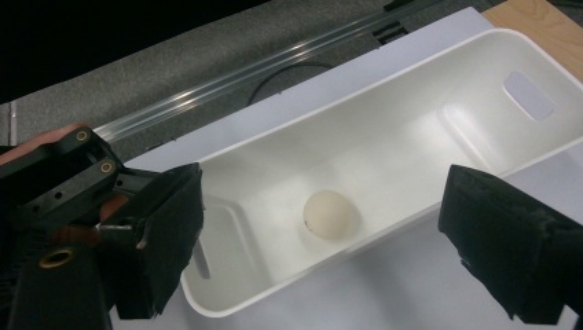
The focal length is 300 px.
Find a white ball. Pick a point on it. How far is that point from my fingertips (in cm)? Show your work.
Where the fingertips would meet: pixel (314, 182), depth ≈ 11.2 cm
White ball: pixel (329, 209), depth ≈ 27.8 cm
Ahead = object depth - fingertip depth = 27.8 - 11.2 = 16.6 cm
Right of the fingertips ≈ 2.7 cm
Down from the fingertips ≈ 3.5 cm
Total distance = √(ahead² + right² + down²) = √(16.6² + 2.7² + 3.5²) = 17.2 cm
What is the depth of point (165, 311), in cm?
26.1
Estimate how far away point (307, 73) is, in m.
1.21
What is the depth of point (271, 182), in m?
0.28
